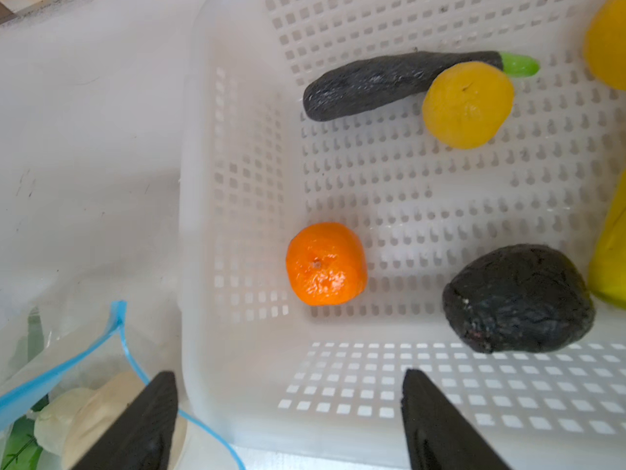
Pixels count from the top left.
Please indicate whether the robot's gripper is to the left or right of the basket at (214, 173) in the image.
right
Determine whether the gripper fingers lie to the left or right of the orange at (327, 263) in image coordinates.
left
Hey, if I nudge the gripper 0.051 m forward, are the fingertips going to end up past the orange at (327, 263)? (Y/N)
N
